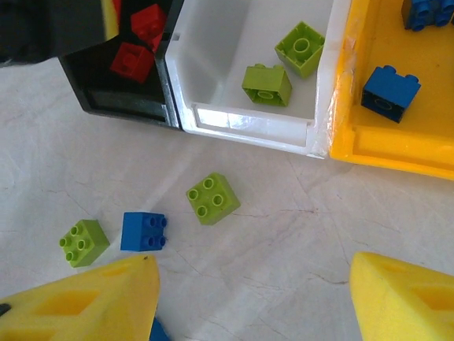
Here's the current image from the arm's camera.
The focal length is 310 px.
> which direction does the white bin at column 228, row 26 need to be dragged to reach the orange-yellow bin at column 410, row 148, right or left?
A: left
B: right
B
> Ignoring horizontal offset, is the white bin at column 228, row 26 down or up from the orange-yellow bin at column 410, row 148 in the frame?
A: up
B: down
A
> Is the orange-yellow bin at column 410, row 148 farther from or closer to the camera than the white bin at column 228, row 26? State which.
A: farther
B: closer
B
